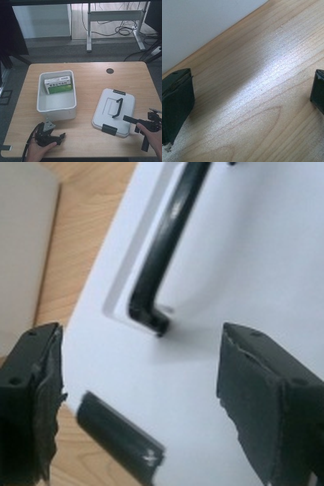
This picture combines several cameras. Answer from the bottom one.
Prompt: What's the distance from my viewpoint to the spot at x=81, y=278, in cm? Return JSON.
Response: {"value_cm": 31.1}

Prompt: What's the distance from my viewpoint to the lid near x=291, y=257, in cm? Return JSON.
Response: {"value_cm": 15.3}

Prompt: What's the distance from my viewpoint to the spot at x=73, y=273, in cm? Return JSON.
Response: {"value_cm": 32.4}

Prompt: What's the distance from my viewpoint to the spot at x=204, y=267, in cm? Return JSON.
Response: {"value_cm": 18.1}

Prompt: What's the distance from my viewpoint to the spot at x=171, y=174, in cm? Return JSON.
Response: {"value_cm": 23.5}

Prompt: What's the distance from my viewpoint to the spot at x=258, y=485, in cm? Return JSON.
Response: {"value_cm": 13.2}

